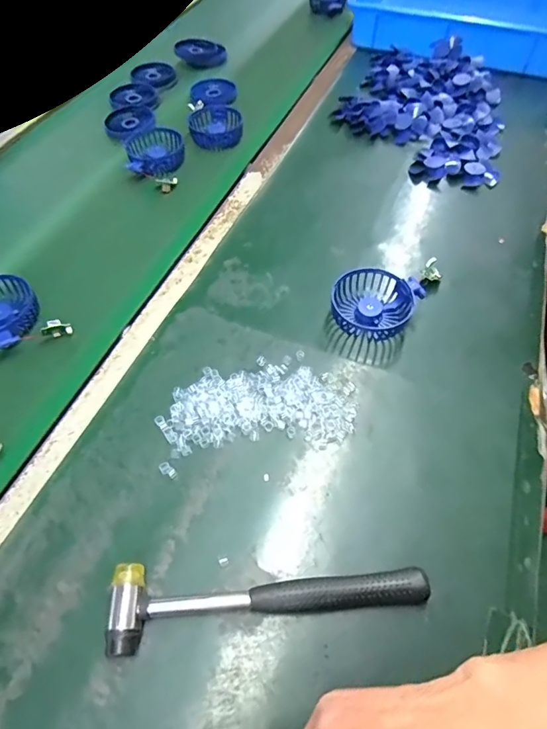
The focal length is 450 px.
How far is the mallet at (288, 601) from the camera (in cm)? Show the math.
Edge pixels: (110, 597), (429, 597)
Real size ≈ 24.5 cm
Size in pixels = 429 - 110 = 319 px
Depth = focal length * real size / size in pixels = 450 * 24.5 / 319 = 34.6 cm
